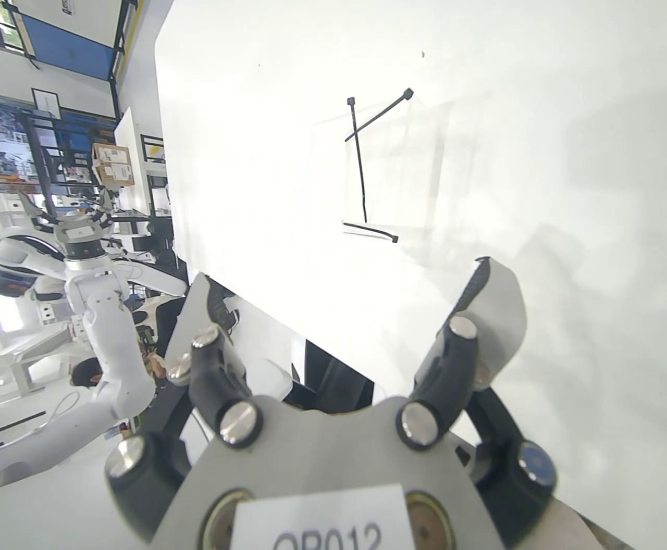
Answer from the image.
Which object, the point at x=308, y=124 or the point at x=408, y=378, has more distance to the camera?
point at x=308, y=124
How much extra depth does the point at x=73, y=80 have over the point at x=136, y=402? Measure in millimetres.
2750
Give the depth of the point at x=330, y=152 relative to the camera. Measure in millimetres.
249
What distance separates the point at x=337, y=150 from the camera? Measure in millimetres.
242
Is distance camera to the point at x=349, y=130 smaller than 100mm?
No
